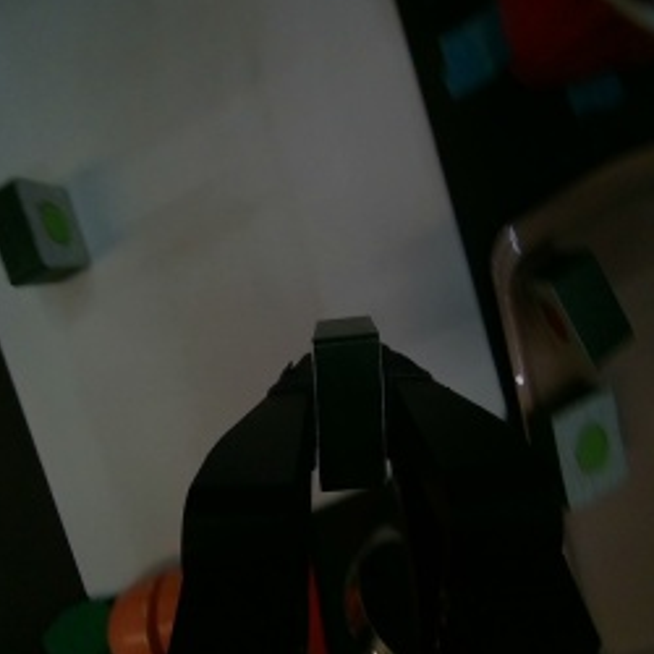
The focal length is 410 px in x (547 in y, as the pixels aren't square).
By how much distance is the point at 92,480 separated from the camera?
0.877ft

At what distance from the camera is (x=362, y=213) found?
9.25 inches

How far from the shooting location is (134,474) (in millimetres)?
266

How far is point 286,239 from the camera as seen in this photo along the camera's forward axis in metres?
0.240

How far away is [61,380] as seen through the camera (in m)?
0.261

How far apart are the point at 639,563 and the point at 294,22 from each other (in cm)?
31.9

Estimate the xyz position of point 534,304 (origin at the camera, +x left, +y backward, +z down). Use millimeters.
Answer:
(-121, -237, -10)

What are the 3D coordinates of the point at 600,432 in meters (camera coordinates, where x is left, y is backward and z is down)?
(-0.159, -0.235, 0.046)

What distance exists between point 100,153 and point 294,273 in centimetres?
12.8

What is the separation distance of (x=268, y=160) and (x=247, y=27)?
57 millimetres

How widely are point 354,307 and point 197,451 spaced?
12.2 cm

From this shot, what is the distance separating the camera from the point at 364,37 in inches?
9.00

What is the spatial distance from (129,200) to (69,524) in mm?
168

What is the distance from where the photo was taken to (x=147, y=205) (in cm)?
24.4

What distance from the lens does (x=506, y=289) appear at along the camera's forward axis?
0.232 metres

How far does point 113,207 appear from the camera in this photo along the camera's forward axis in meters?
0.246

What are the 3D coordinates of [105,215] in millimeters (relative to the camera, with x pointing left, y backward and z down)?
(134, -247, -51)

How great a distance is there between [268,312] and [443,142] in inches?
4.95
